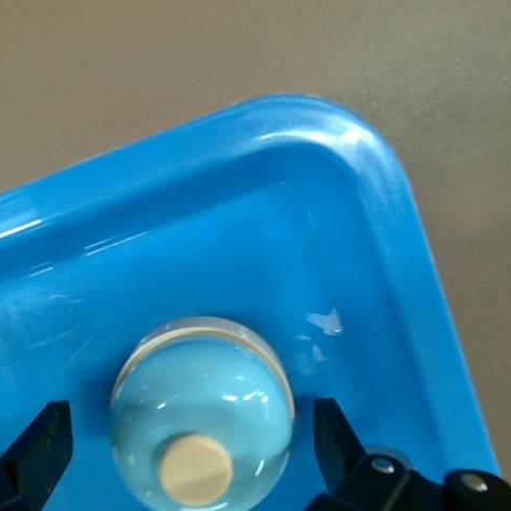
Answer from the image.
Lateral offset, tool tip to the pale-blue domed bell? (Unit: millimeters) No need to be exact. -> right by 5
